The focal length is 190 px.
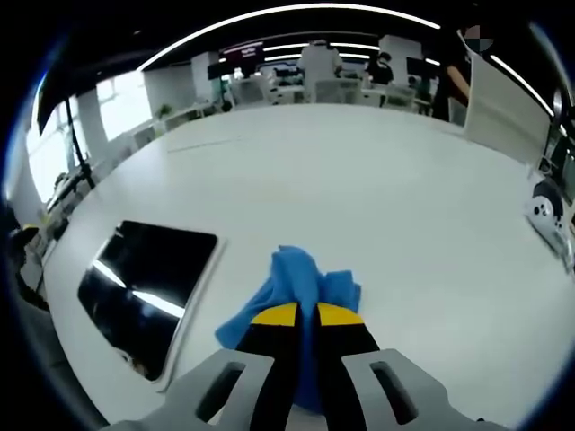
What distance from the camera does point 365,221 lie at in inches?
7.39

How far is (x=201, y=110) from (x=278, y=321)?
4486mm

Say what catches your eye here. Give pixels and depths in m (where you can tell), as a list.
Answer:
- mirror (148,288)
- cleaning cloth (296,283): 0.116 m
- bench (377,180): 0.247 m

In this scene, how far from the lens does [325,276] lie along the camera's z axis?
0.397 feet

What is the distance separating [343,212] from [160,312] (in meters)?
0.20

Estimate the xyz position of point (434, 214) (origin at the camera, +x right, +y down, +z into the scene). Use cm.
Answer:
(16.6, -0.7, 18.8)

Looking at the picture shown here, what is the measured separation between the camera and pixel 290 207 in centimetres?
21.2

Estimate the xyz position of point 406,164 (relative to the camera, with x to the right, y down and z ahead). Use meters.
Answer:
(0.191, -0.098, 0.286)

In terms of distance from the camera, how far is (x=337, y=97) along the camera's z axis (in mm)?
1429

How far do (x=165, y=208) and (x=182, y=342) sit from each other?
0.20 metres

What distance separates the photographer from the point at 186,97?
13.950ft

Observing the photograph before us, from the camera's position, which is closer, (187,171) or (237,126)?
(187,171)

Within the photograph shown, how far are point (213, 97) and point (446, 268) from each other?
181.94 inches

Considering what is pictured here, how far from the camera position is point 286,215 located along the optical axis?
202mm

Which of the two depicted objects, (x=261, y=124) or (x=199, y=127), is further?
(x=199, y=127)

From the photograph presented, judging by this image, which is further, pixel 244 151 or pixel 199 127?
pixel 199 127

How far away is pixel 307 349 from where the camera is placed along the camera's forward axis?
0.273 ft

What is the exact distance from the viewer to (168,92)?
11.940 feet
